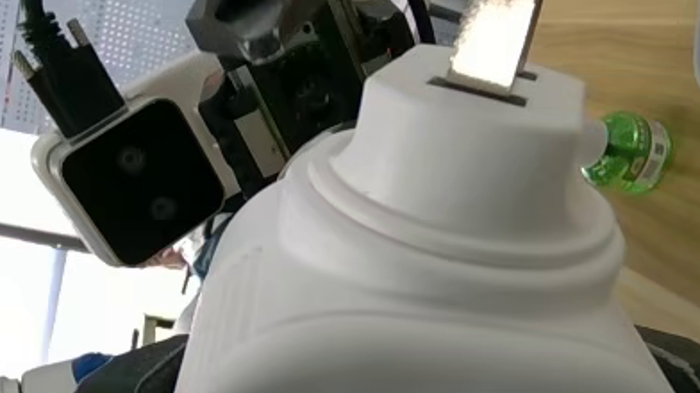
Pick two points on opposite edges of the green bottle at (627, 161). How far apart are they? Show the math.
Physical size: about 4.4 cm
Opposite edges: (621, 189), (639, 114)
Size in the image = sqrt((639 - 621)^2 + (189 - 114)^2) = 77 px
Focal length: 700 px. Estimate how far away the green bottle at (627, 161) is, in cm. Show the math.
Distance = focal length * physical size / size in the image = 700 * 4.4 / 77 = 40.0 cm
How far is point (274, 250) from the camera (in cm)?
7.9
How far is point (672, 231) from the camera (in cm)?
38.1
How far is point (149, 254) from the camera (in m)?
0.210
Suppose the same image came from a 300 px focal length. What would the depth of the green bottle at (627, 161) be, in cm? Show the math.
Distance = focal length * physical size / size in the image = 300 * 4.4 / 77 = 17.1 cm
